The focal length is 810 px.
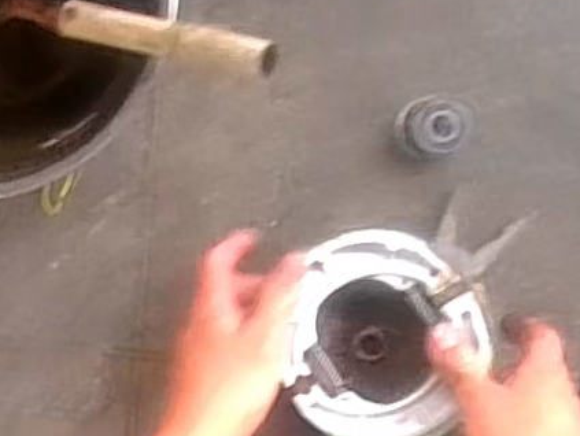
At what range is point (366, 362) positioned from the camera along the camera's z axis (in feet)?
1.75

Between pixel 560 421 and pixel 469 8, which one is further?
pixel 469 8

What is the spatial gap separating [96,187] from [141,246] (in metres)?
0.05

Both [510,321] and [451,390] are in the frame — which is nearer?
[451,390]

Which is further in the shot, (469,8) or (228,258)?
(469,8)

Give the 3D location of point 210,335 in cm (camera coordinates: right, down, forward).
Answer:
(-4.7, 6.9, 46.8)

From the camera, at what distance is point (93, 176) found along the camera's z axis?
0.57m

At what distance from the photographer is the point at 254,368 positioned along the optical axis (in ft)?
1.50

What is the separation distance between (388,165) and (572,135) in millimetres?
119

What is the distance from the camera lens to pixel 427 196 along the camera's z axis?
1.850 feet

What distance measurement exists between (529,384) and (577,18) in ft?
0.85

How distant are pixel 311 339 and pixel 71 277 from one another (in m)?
0.18

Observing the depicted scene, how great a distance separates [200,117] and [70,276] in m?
0.15

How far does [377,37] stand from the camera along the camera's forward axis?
0.57m

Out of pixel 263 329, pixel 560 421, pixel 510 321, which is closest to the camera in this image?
pixel 560 421

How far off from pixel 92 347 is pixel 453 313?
246 mm

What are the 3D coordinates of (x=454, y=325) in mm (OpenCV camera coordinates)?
(96, 65, 494)

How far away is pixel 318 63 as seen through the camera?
1.896 ft

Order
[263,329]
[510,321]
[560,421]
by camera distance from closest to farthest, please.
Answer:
1. [560,421]
2. [263,329]
3. [510,321]

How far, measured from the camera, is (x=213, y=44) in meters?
0.46

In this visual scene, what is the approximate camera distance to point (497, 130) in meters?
0.57

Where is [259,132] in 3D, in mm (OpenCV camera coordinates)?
(-22, -59, 578)

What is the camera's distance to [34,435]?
552 mm
